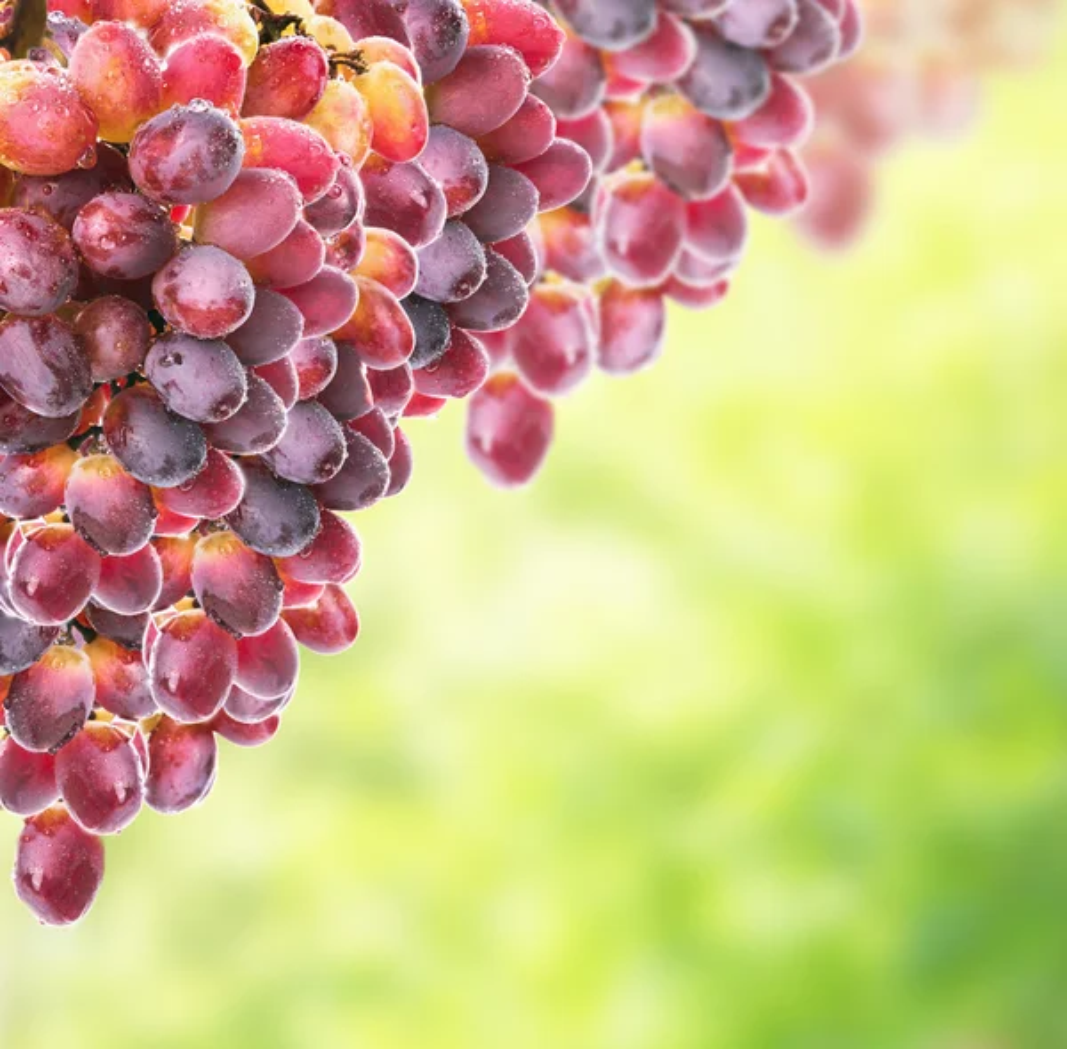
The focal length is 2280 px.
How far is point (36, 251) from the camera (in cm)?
43.0
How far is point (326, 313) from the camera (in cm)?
46.5
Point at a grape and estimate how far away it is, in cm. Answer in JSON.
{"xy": [116, 79], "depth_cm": 44.2}
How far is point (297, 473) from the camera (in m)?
0.470
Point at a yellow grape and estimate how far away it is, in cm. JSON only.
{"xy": [344, 120], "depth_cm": 46.5}
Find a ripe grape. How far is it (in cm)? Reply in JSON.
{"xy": [57, 868], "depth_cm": 51.2}
